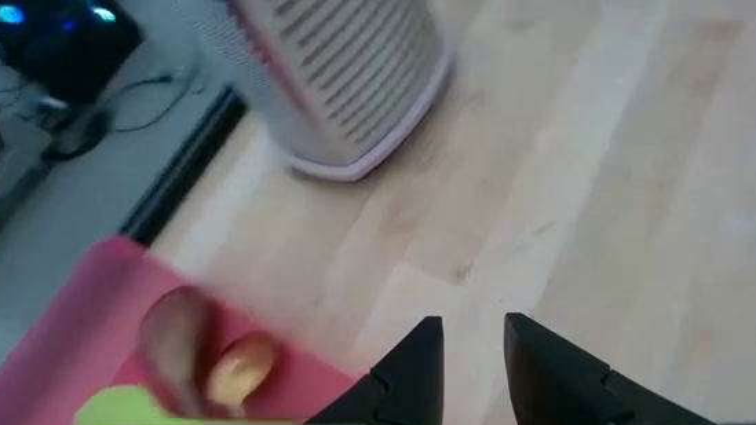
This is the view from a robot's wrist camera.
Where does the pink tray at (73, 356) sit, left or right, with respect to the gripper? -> left
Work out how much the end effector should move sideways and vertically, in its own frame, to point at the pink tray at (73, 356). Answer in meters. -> 0.272 meters to the left; 0.128 meters down
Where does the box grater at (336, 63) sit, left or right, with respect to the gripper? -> left
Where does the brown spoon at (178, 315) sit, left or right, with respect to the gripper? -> left
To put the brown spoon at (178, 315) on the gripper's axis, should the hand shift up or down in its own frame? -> down
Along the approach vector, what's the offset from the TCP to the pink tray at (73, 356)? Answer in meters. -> 0.181 meters
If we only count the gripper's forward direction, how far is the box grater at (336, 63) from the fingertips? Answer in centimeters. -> 18.9 centimeters
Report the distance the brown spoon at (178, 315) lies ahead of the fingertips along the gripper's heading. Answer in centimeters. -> 18.0 centimeters
